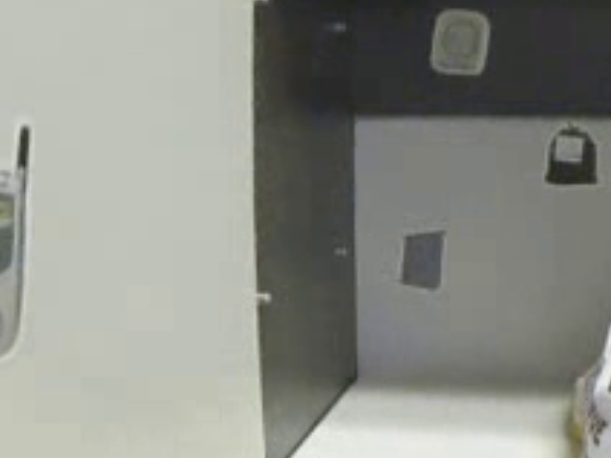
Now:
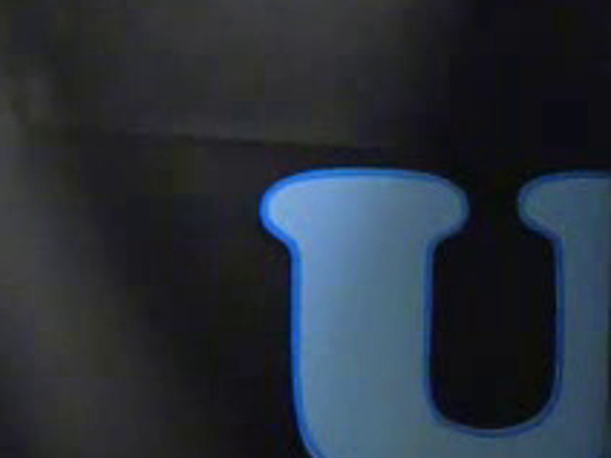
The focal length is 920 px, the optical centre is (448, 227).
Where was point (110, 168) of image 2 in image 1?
out of view
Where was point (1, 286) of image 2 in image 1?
out of view
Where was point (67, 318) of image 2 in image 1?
out of view
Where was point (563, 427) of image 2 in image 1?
hidden
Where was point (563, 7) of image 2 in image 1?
out of view
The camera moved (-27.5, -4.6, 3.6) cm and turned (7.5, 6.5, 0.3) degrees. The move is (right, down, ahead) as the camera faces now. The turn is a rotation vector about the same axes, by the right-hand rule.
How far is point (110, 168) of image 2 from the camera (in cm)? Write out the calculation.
In image 1: out of view, so can't triangulate
Depth by eye ≈ 67.4 cm
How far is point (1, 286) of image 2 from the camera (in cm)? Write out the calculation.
In image 1: out of view, so can't triangulate
Depth by eye ≈ 66.0 cm
